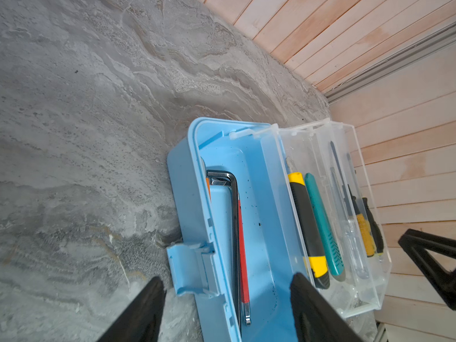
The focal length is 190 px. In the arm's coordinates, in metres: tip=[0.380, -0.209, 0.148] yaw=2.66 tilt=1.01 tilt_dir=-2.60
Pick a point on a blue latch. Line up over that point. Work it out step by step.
Blue latch: pixel (192, 269)
Where the gripper would land: (137, 268)
Offset right in the picture: about 0.044 m
Offset up in the picture: about -0.001 m
Picture right, in the arm's axes = (cos(yaw), sin(yaw)) = (cos(2.66), sin(2.66)) = (-0.886, 0.463)
Picture up, in the arm's axes = (-sin(yaw), cos(yaw)) = (-0.463, -0.886)
Move = offset right * picture right + offset up * picture up = 0.044 * (-0.886, 0.463) + (-0.001) * (-0.463, -0.886) = (-0.039, 0.021) m
New position = tip + move = (0.380, -0.209) + (-0.039, 0.021) = (0.341, -0.188) m
Distance to move = sqrt((-0.039)^2 + 0.021^2) = 0.044 m
Lined up already (within 0.02 m)? 0.044 >= 0.02, so no
